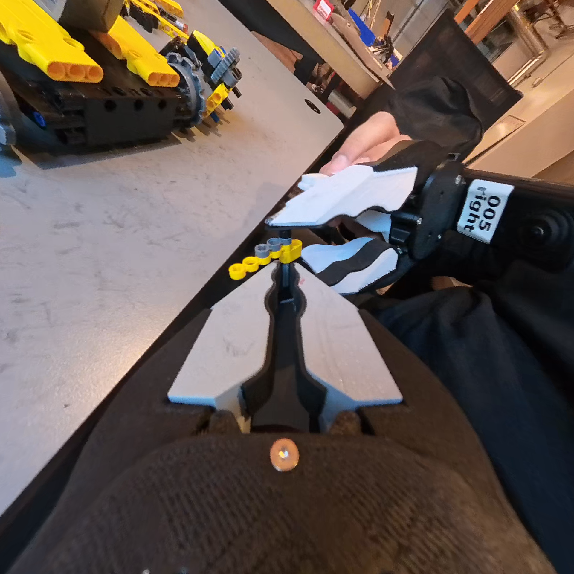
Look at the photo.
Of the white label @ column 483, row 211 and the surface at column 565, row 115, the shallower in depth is the white label @ column 483, row 211.
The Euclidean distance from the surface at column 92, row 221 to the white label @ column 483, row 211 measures 0.24 metres.
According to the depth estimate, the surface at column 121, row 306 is 0.10 metres from the camera.
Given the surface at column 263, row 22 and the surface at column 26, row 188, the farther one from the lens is the surface at column 263, row 22.
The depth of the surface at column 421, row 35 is 4.93 metres.
